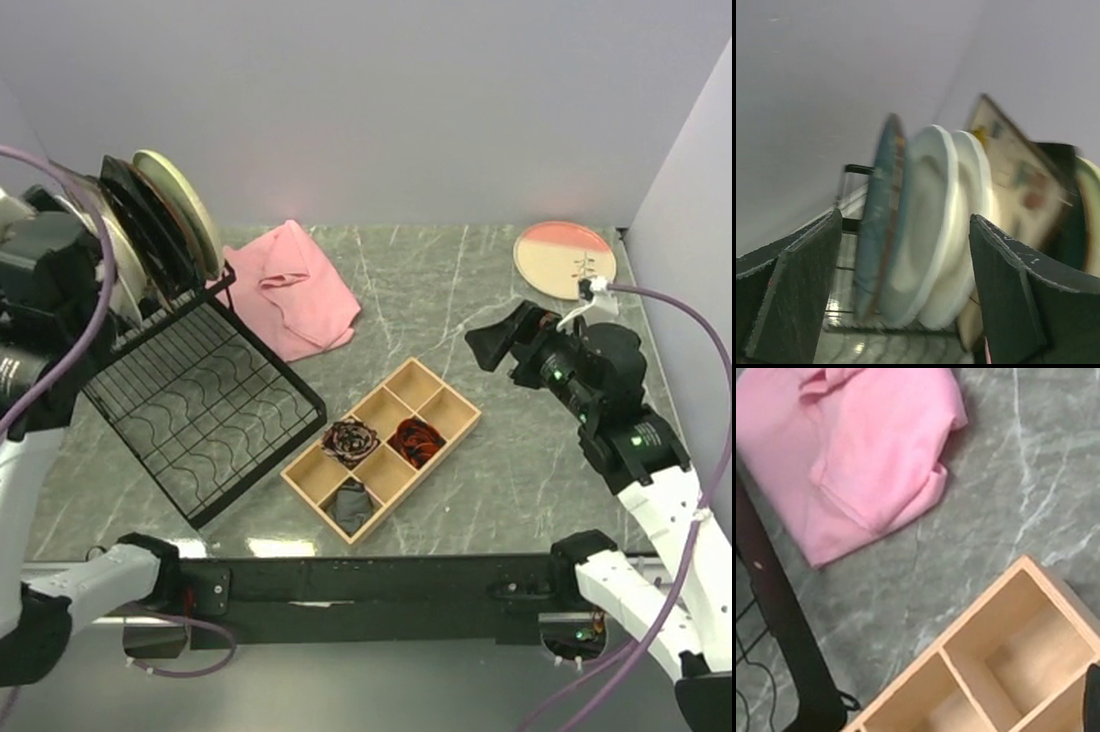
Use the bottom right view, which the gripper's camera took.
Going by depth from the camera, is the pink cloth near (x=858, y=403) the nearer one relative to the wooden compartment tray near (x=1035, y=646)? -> no
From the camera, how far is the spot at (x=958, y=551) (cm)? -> 48.3 cm
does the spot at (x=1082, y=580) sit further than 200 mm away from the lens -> yes
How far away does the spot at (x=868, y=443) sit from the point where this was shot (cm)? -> 55.2 cm
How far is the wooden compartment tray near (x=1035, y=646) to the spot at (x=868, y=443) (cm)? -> 23.7 cm
